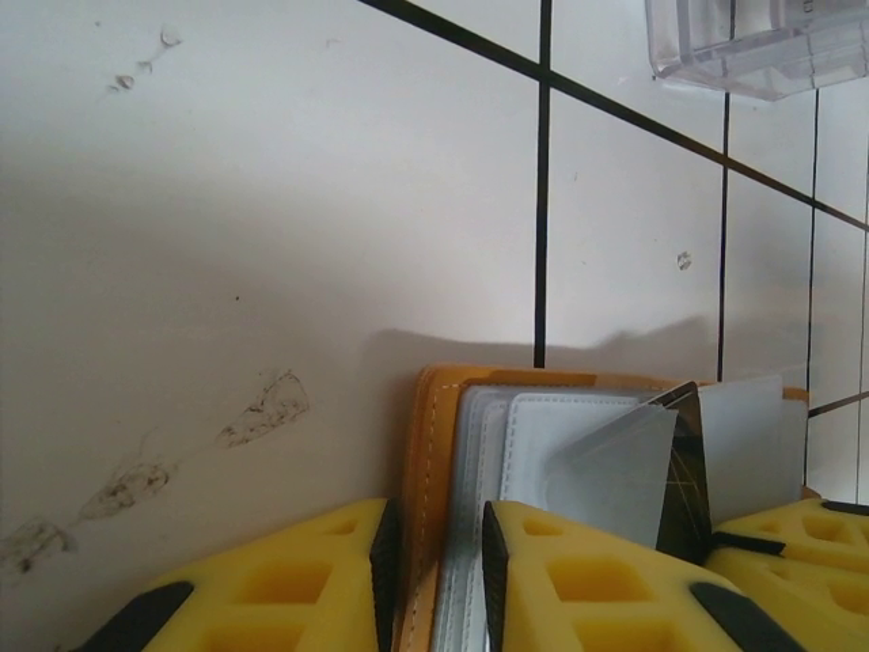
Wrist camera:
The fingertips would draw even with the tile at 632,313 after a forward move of 6.7 cm.
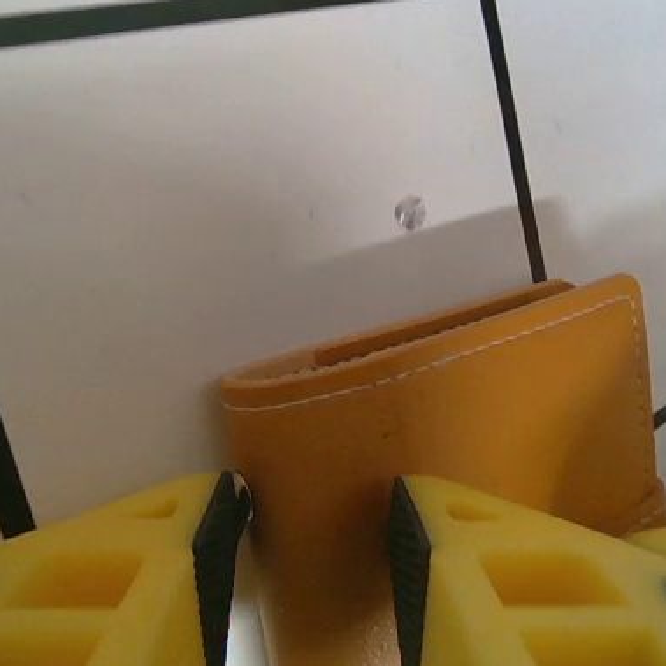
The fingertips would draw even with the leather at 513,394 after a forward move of 1.7 cm.
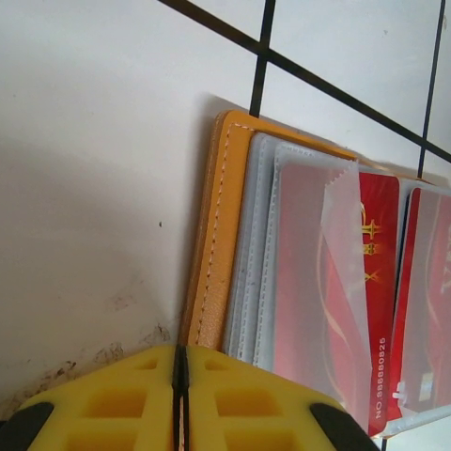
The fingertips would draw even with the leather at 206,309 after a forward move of 0.5 cm.
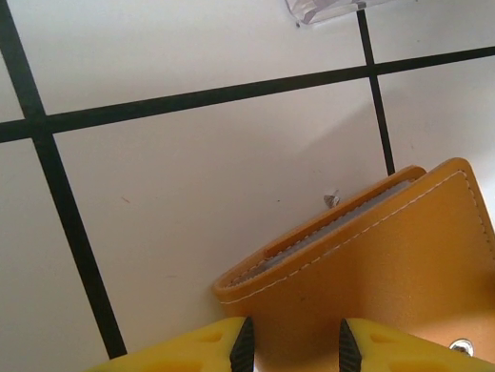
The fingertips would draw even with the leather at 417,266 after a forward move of 1.4 cm.
